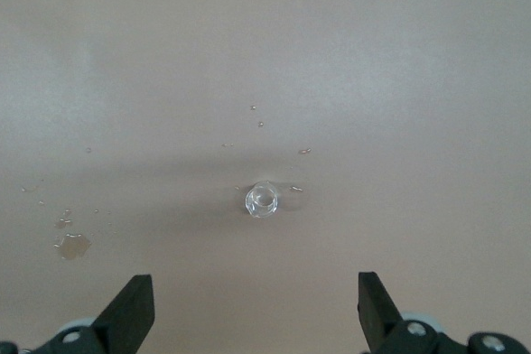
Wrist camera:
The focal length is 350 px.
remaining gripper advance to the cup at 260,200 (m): 0.442
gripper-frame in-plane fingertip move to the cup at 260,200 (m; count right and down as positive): -0.019, 0.077
